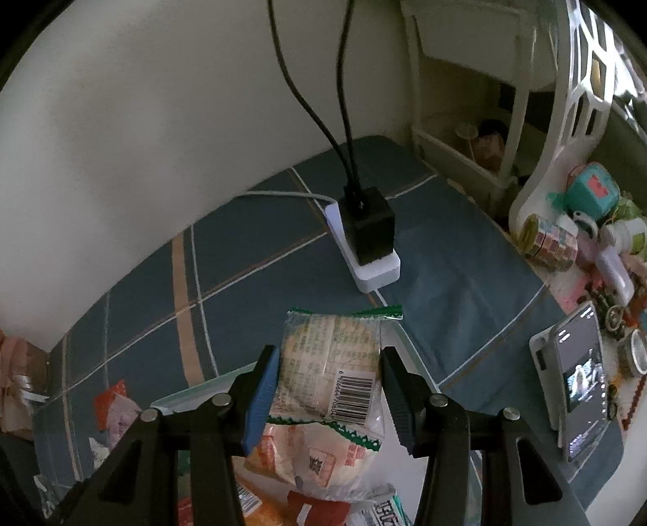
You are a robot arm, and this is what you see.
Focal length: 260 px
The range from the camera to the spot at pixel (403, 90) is thirty-eight centimetres.
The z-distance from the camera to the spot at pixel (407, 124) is forty-four centimetres.
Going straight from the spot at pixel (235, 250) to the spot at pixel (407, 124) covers forty-one centimetres.
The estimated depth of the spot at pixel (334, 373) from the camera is ten centimetres.
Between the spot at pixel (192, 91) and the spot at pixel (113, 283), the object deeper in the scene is the spot at pixel (113, 283).
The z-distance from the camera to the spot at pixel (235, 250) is thirty-five centimetres.
